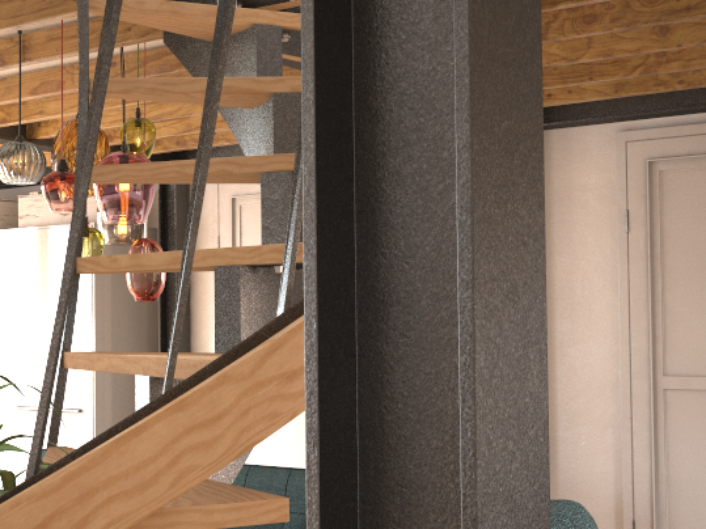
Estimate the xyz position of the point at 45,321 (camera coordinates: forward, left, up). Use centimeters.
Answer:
(690, 186, -34)

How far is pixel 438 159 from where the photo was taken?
877 millimetres

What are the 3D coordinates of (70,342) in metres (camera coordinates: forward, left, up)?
(2.77, 0.69, -0.19)

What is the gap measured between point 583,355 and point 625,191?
0.82 m

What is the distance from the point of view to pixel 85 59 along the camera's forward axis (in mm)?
2884

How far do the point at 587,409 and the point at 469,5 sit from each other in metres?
5.15

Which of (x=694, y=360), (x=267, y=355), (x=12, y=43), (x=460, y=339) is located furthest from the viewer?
(x=694, y=360)

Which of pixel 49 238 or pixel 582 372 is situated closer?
pixel 582 372

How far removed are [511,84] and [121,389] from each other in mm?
6251

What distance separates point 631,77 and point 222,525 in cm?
381

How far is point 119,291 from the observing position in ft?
22.6

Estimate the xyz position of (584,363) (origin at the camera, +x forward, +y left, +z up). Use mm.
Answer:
(5781, -1127, -485)

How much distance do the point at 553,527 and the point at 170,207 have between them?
15.7ft

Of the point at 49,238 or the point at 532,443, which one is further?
the point at 49,238

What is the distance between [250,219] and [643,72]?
2.76 m

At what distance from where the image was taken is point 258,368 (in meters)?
1.89

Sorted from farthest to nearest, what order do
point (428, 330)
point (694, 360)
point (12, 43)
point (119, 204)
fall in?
point (694, 360)
point (12, 43)
point (119, 204)
point (428, 330)

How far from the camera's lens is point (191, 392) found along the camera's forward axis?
183cm

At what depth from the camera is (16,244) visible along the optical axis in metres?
7.05

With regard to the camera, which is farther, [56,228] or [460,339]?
[56,228]

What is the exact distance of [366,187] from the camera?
0.91m

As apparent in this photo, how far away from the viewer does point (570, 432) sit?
581 centimetres

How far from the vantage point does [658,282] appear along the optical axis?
5.60 metres
